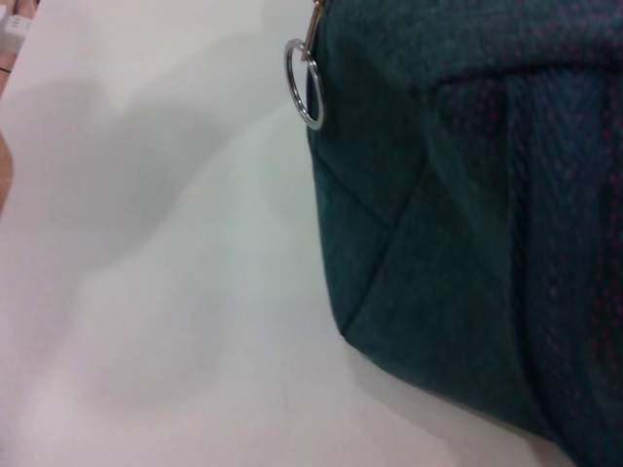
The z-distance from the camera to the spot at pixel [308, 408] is 26.4 centimetres.
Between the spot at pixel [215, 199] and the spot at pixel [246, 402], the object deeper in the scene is the spot at pixel [215, 199].
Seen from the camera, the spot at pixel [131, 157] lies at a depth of 33.3 centimetres.
